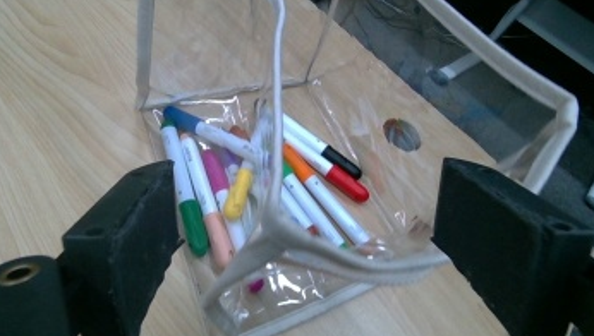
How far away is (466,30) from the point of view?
0.21 meters

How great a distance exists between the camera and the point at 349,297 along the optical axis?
322 mm

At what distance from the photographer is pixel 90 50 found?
0.38 meters

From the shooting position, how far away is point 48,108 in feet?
1.09

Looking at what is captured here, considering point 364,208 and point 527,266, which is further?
point 364,208

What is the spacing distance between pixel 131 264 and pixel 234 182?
10.56 inches

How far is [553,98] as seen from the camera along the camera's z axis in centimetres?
19.5

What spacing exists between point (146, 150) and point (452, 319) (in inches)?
12.54

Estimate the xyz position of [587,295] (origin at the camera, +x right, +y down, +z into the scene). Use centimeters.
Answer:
(4.8, 2.1, 6.5)

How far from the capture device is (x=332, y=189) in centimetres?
38.2

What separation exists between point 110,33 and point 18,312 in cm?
43.3

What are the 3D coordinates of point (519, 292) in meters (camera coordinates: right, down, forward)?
(0.041, 0.023, 0.071)

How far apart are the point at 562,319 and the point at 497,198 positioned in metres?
0.02

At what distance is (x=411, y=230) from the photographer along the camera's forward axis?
38.6 cm

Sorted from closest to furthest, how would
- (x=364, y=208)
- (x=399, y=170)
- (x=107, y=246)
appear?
1. (x=107, y=246)
2. (x=364, y=208)
3. (x=399, y=170)

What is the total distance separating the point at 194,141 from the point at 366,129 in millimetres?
206

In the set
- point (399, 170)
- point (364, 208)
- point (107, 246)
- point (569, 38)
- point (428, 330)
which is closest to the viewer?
point (107, 246)

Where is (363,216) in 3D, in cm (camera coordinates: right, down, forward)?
(6.5, 4.8, 37.7)

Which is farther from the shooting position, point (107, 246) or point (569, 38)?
point (569, 38)

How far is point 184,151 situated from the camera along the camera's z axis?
0.34 meters

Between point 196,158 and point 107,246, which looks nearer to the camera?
point 107,246

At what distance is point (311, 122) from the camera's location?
426mm

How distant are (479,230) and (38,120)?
368mm
